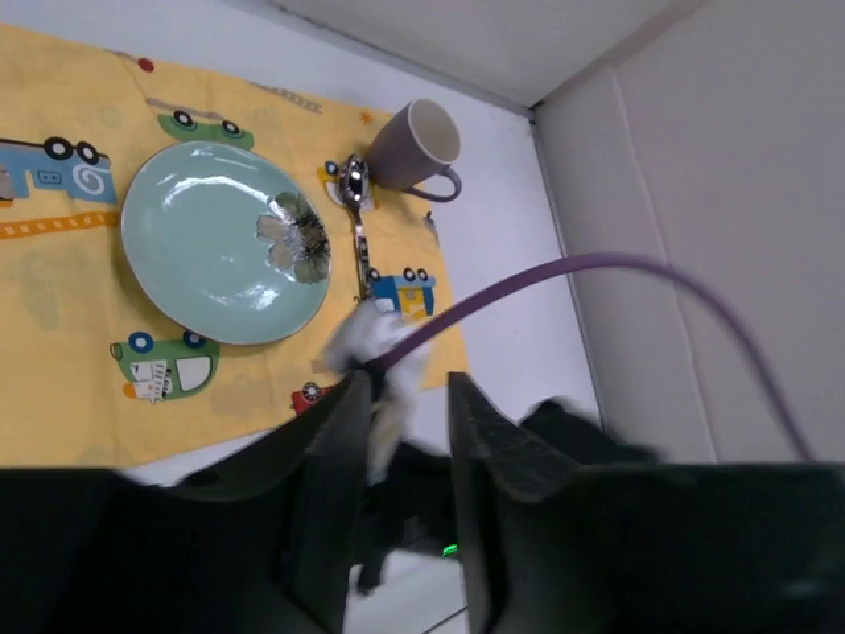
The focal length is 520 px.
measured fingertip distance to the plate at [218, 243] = 15.3 inches
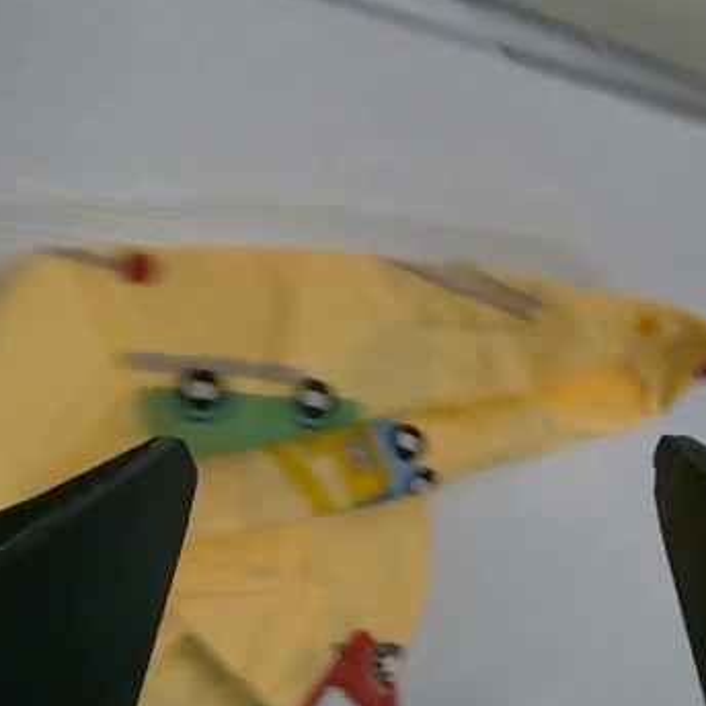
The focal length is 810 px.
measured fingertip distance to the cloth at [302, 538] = 8.3 inches
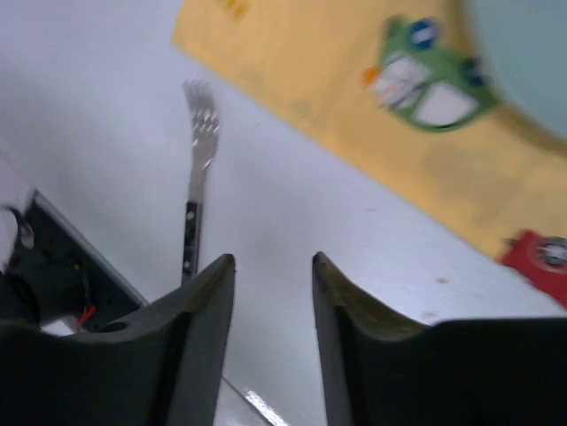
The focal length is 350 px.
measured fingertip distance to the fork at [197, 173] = 6.3 inches
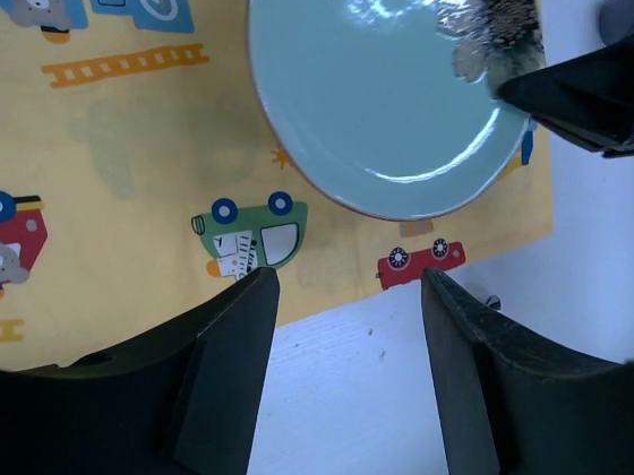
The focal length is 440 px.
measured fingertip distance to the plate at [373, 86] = 5.2 inches
